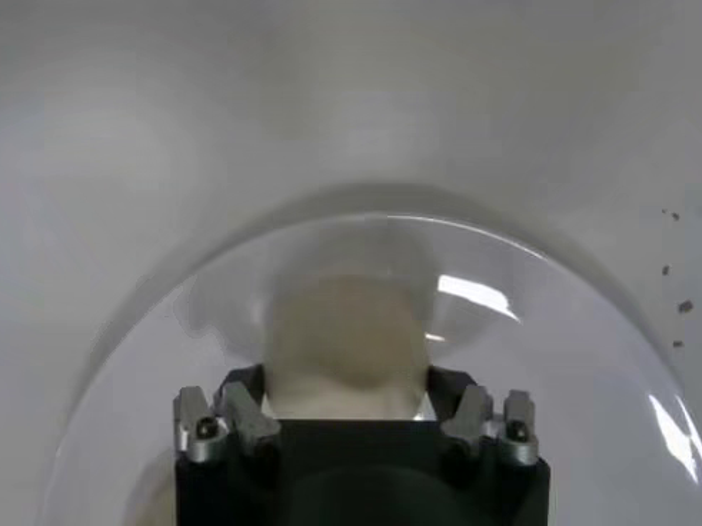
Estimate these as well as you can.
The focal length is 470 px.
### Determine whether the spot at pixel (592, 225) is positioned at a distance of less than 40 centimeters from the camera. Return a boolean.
true

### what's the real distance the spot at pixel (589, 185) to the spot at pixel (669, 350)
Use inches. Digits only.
3.9

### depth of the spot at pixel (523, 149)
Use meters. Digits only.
0.266

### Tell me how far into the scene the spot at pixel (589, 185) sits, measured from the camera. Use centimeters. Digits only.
26.7

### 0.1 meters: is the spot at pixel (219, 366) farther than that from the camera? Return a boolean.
true

